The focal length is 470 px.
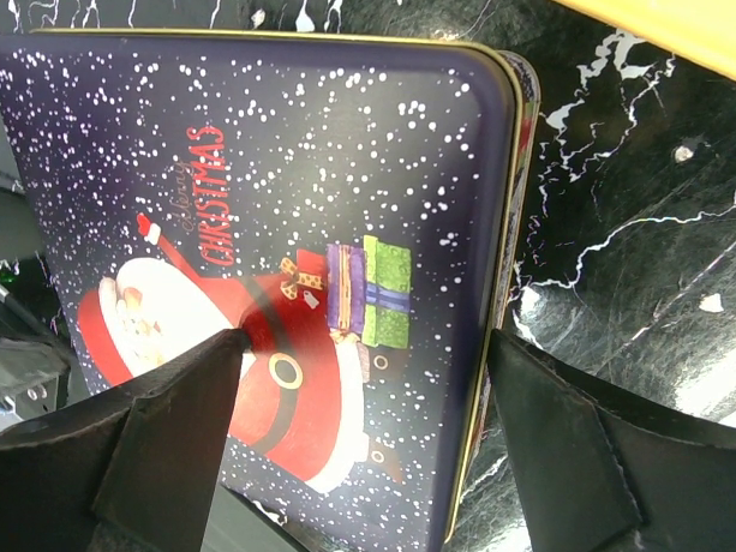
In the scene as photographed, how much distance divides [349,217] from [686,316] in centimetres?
11.7

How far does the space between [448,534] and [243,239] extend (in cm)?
11.7

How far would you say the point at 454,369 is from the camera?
4.81 inches

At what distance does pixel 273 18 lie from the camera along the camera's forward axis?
0.178 m

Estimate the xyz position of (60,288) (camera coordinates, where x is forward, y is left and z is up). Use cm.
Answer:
(18.7, 12.3, -0.5)

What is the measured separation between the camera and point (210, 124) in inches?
4.87

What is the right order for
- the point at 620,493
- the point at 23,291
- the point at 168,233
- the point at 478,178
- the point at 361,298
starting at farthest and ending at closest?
1. the point at 23,291
2. the point at 168,233
3. the point at 361,298
4. the point at 478,178
5. the point at 620,493

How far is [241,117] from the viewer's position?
0.390 feet

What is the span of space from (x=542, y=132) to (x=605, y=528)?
11.7 centimetres

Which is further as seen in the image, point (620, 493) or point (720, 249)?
point (720, 249)

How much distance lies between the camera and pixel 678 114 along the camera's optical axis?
13.5 cm

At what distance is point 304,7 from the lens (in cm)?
17.2

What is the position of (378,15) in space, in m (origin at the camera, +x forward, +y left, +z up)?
(0.161, -0.004, 0.090)

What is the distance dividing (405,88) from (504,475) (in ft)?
0.575

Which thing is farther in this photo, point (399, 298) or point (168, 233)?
point (168, 233)

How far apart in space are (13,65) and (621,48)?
0.606 ft

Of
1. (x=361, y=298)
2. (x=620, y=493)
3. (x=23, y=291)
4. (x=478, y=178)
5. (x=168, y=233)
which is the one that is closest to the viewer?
(x=620, y=493)

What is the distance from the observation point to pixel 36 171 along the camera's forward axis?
0.533ft

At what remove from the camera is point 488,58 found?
0.311 ft

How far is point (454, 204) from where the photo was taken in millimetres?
105

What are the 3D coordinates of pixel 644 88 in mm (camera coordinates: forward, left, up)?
(136, -81, 55)

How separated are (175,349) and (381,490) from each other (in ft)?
0.285

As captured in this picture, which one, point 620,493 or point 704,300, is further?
point 704,300
